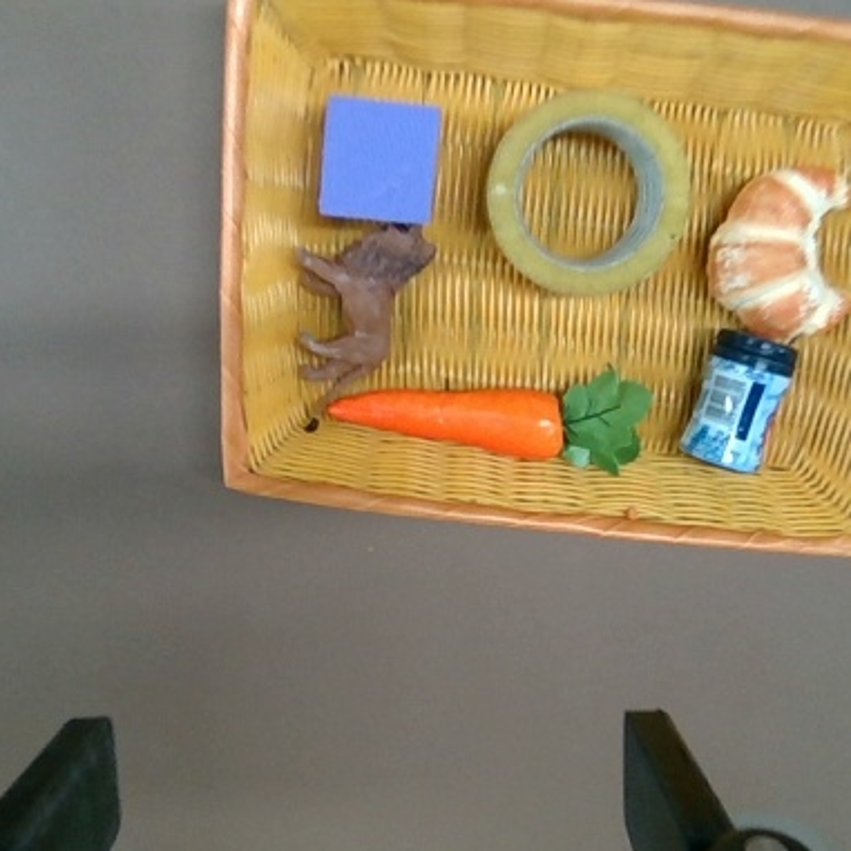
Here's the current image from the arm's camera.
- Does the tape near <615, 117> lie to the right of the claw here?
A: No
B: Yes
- B: Yes
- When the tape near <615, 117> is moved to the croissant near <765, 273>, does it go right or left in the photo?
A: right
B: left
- A: right
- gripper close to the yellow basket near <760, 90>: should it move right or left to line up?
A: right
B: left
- A: right
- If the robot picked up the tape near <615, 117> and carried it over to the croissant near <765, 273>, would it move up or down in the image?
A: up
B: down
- B: down
